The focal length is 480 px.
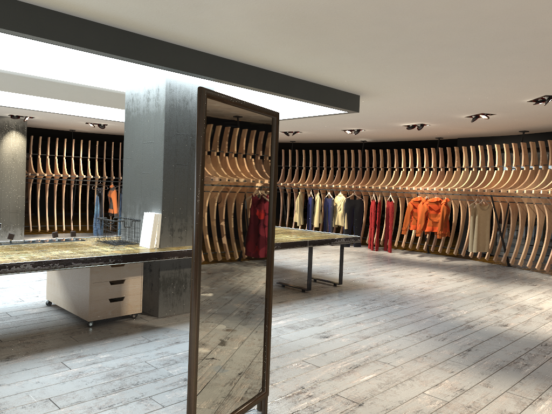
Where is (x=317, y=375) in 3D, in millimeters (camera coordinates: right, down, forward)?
(320, 1352, 3657)

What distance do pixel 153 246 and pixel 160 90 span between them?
1647 millimetres

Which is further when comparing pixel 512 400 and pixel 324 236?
pixel 324 236

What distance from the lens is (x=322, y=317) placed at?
5.33 metres

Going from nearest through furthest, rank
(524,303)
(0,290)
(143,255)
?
(143,255), (0,290), (524,303)

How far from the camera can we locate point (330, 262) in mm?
9405

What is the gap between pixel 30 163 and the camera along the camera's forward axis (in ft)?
39.8

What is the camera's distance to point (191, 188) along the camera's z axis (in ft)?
17.4

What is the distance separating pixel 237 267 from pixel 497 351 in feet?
9.85

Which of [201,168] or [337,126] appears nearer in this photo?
[201,168]

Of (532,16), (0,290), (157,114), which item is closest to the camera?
(532,16)

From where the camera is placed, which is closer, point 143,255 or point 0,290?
point 143,255

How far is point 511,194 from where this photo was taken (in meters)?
9.39

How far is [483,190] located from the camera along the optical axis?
958cm

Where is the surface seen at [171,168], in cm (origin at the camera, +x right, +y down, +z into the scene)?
(-111, -32, 510)

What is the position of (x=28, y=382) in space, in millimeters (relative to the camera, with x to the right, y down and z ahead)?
(-1724, 1282, 3335)

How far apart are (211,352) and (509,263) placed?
8897 mm

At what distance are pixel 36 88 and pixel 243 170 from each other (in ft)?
16.5

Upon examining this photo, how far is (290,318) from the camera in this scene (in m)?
5.21

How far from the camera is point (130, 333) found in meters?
4.49

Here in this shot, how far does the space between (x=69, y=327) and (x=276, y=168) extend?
296 cm

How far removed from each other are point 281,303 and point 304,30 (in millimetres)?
3279

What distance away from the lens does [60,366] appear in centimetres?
365
